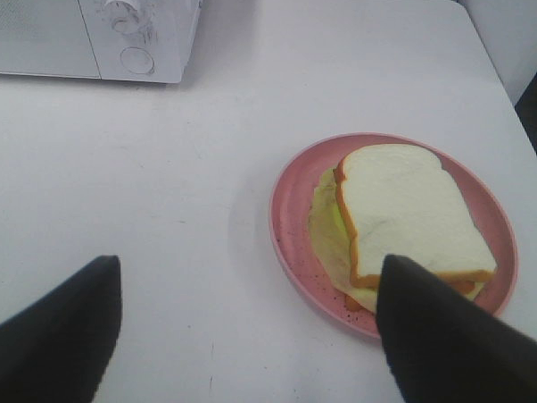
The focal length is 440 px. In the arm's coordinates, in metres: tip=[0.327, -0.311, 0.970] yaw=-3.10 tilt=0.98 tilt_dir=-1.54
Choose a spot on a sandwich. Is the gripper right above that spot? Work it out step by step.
Sandwich: pixel (389, 199)
Spot straight below the gripper: below the picture
Offset right in the picture ≈ 0.125 m
Offset up in the picture ≈ 0.152 m
Picture right, in the arm's axes = (cos(yaw), sin(yaw)) = (cos(-3.10), sin(-3.10)) = (-0.999, -0.042)
Picture up, in the arm's axes = (-sin(yaw), cos(yaw)) = (0.042, -0.999)
Move = offset right * picture right + offset up * picture up = 0.125 * (-0.999, -0.042) + 0.152 * (0.042, -0.999) = (-0.118, -0.157) m
Goal = tip + move = (0.327, -0.311) + (-0.118, -0.157) = (0.209, -0.468) m
Distance to move = sqrt((-0.118)^2 + (-0.157)^2) = 0.196 m
Lined up (within 0.02 m)? 0.196 >= 0.02, so no
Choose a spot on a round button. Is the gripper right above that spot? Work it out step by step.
Round button: pixel (137, 61)
Spot straight below the gripper: below the picture
Offset right in the picture ≈ -0.113 m
Offset up in the picture ≈ 0.342 m
Picture right, in the arm's axes = (cos(yaw), sin(yaw)) = (cos(-3.10), sin(-3.10)) = (-0.999, -0.042)
Picture up, in the arm's axes = (-sin(yaw), cos(yaw)) = (0.042, -0.999)
Move = offset right * picture right + offset up * picture up = -0.113 * (-0.999, -0.042) + 0.342 * (0.042, -0.999) = (0.127, -0.337) m
Goal = tip + move = (0.327, -0.311) + (0.127, -0.337) = (0.454, -0.648) m
Distance to move = sqrt(0.127^2 + (-0.337)^2) = 0.360 m
Lined up (within 0.02 m)? 0.360 >= 0.02, so no
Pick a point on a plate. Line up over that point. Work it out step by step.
Plate: pixel (290, 204)
Spot straight below the gripper: below the picture
Offset right in the picture ≈ 0.047 m
Offset up in the picture ≈ 0.172 m
Picture right, in the arm's axes = (cos(yaw), sin(yaw)) = (cos(-3.10), sin(-3.10)) = (-0.999, -0.042)
Picture up, in the arm's axes = (-sin(yaw), cos(yaw)) = (0.042, -0.999)
Move = offset right * picture right + offset up * picture up = 0.047 * (-0.999, -0.042) + 0.172 * (0.042, -0.999) = (-0.040, -0.174) m
Goal = tip + move = (0.327, -0.311) + (-0.040, -0.174) = (0.287, -0.485) m
Distance to move = sqrt((-0.040)^2 + (-0.174)^2) = 0.179 m
Lined up already (within 0.02 m)? 0.179 >= 0.02, so no
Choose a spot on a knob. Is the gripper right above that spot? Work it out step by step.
Knob: pixel (125, 5)
Spot straight below the gripper: below the picture
Offset right in the picture ≈ -0.110 m
Offset up in the picture ≈ 0.331 m
Picture right, in the arm's axes = (cos(yaw), sin(yaw)) = (cos(-3.10), sin(-3.10)) = (-0.999, -0.042)
Picture up, in the arm's axes = (-sin(yaw), cos(yaw)) = (0.042, -0.999)
Move = offset right * picture right + offset up * picture up = -0.110 * (-0.999, -0.042) + 0.331 * (0.042, -0.999) = (0.124, -0.326) m
Goal = tip + move = (0.327, -0.311) + (0.124, -0.326) = (0.451, -0.637) m
Distance to move = sqrt(0.124^2 + (-0.326)^2) = 0.349 m
Lined up (within 0.02 m)? 0.349 >= 0.02, so no
